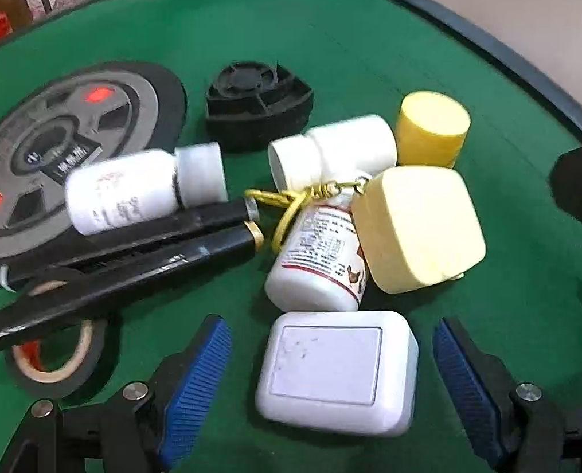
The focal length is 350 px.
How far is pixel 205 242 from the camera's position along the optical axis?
14.7cm

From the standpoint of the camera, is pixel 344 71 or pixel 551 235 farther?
pixel 344 71

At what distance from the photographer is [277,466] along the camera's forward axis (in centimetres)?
11.5

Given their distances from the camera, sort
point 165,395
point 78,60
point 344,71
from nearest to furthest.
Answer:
1. point 165,395
2. point 344,71
3. point 78,60

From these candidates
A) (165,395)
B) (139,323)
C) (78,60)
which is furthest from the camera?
(78,60)

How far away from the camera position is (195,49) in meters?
0.289

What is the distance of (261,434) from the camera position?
0.402 ft

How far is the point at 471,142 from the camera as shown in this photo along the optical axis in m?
0.211

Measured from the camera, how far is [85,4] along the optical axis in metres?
0.422

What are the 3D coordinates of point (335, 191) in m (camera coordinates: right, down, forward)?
(0.018, -0.018, 0.141)

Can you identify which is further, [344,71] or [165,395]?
[344,71]

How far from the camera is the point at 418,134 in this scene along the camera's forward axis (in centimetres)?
17.1

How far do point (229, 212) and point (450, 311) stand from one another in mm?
111

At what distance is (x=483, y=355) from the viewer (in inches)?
3.26

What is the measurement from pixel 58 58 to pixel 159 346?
0.375m

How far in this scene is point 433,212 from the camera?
5.10 inches

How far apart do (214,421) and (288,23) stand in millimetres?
352

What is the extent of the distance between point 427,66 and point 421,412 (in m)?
0.276

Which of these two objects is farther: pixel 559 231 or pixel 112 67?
pixel 112 67

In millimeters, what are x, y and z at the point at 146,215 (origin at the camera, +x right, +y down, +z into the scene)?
(-69, -10, 157)

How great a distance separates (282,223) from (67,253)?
0.112m

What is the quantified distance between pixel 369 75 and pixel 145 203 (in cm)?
20.1

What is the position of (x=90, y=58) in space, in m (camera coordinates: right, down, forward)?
(-0.220, -0.185, 0.298)
